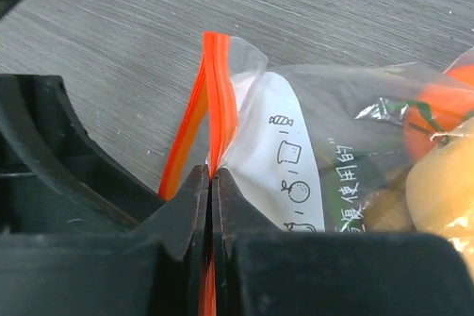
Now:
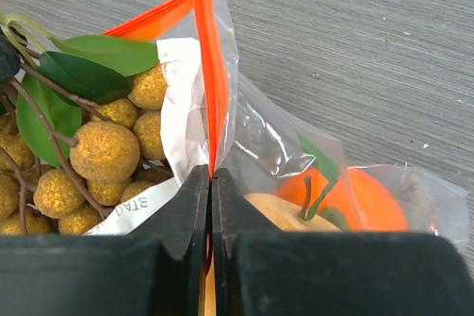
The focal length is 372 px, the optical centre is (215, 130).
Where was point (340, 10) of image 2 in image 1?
[402, 1]
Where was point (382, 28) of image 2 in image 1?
[447, 23]
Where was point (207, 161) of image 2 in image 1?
moved
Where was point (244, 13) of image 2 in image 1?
out of view
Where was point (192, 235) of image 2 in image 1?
on the gripper
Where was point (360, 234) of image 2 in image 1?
on the gripper
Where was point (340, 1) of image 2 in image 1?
out of view
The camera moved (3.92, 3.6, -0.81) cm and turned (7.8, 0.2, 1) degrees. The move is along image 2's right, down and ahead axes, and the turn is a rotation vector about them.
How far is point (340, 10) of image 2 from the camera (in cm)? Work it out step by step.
Same point in image 1: (402, 1)
Lens distortion: small
With the camera's turn undone = (402, 1) rotated by (-7.8, -0.2, -1) degrees = (392, 53)
Shift in x = 392 - 340 = 52 px
Pixels from centre = 392 - 215 = 177 px
Depth = (focal length × move right - pixels from centre × move ahead) / shift = (372 × 3.92 - 177 × (-0.81)) / 52 = (1458.24 - (-143.37)) / 52 = 1601.61 / 52 = 30.8 cm
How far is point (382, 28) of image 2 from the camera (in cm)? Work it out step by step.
Same point in image 1: (447, 23)
Lens distortion: small
With the camera's turn undone = (447, 23) rotated by (-7.8, -0.2, -1) degrees = (437, 72)
Shift in x = 437 - 382 = 55 px
Pixels from centre = 437 - 215 = 222 px
Depth = (focal length × move right - pixels from centre × move ahead) / shift = (372 × 3.92 - 222 × (-0.81)) / 55 = (1458.24 - (-179.82)) / 55 = 1638.06 / 55 = 29.8 cm
